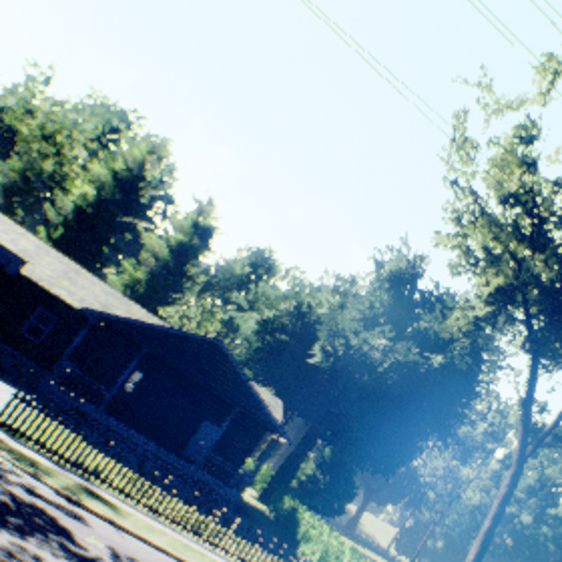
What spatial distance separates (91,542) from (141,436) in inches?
681

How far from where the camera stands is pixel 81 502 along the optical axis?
636 inches

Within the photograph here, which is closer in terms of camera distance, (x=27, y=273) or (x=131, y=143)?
(x=27, y=273)

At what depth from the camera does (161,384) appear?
3614 cm

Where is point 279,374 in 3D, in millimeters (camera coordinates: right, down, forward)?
(157, 7137, 48054)

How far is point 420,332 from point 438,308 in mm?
3941

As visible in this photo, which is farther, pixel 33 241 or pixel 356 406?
pixel 356 406

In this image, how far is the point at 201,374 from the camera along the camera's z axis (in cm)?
3165

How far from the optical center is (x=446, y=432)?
2323 inches

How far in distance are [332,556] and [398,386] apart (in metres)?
19.1

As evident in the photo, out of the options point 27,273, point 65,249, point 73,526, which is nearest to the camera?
point 73,526

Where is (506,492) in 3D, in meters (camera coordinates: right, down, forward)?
(8.99, 8.48, 23.63)

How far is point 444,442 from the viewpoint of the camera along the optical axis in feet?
193

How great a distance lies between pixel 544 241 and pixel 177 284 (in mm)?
56562

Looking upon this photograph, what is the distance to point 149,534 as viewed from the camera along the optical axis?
16.7 m

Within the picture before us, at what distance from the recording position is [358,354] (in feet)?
146

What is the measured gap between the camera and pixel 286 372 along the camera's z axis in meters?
49.4

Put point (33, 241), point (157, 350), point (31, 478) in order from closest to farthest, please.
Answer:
point (31, 478)
point (157, 350)
point (33, 241)

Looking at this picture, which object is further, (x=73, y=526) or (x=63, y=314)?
(x=63, y=314)

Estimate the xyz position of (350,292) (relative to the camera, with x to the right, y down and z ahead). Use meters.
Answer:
(6.29, 1.21, 56.38)

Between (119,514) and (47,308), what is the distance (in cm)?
2074

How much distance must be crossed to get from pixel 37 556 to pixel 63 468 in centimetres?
802

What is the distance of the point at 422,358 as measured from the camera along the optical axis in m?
44.8
